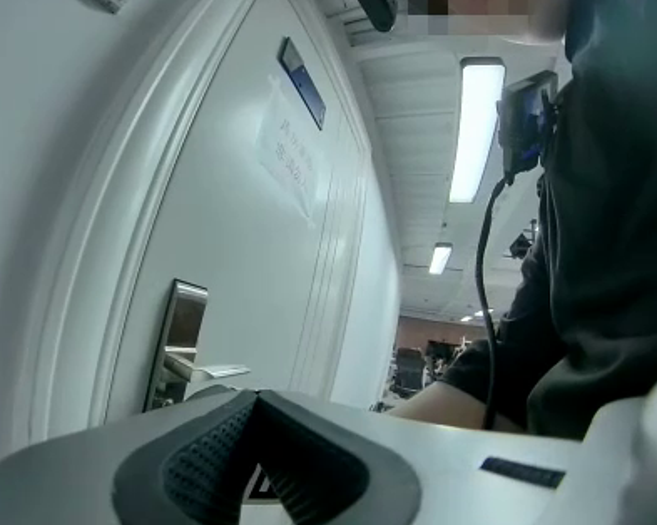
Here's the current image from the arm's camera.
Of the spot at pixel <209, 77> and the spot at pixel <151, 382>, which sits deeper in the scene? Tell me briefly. It would be the spot at pixel <209, 77>.
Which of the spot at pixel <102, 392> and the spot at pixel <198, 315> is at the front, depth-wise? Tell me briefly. The spot at pixel <102, 392>, I think.
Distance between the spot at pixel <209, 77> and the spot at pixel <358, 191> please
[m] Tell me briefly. Somewhere around 0.982 m.
